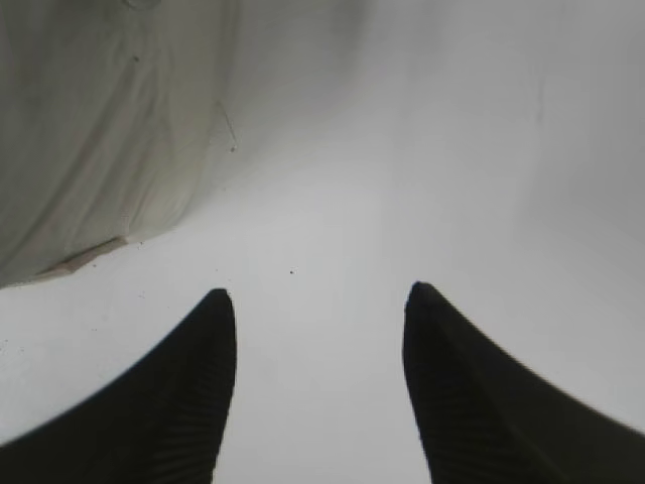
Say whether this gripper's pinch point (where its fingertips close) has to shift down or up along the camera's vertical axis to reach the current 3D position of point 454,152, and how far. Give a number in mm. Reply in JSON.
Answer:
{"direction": "up", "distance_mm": 49}

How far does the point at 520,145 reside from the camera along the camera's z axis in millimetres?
162

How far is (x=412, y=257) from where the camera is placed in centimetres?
17.5

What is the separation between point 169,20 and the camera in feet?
0.559

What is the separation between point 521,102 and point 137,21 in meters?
0.125

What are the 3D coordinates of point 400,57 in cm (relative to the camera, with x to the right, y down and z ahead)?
(2.5, -5.5, 16.6)

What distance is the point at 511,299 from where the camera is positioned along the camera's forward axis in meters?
0.171

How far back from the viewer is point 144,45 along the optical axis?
0.164 metres

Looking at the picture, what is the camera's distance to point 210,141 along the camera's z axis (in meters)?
0.184

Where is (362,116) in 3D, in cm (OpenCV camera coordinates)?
(1.3, -3.7, 17.1)

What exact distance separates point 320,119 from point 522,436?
13.1 cm

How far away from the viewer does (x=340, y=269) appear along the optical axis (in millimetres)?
182

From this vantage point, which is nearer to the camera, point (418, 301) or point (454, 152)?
point (418, 301)

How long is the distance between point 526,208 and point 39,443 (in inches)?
5.85

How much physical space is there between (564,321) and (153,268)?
0.501ft

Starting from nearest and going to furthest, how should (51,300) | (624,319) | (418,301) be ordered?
1. (418,301)
2. (624,319)
3. (51,300)

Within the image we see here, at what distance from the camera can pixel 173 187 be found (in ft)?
0.613

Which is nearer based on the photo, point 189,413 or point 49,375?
point 189,413

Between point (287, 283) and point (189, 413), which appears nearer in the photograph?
point (189, 413)

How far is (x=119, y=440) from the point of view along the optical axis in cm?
6.4

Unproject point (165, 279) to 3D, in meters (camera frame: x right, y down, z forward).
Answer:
(-0.063, 0.022, 0.197)

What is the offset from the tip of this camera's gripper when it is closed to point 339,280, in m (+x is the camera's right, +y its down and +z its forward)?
(0.007, -0.004, 0.061)

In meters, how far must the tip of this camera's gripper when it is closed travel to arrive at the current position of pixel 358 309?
0.063

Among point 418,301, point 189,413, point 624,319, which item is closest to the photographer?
point 189,413

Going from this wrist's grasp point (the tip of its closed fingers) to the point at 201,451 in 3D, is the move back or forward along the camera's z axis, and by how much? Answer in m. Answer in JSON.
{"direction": "back", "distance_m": 0.029}

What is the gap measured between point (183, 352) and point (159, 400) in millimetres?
15

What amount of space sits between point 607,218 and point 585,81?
44 millimetres
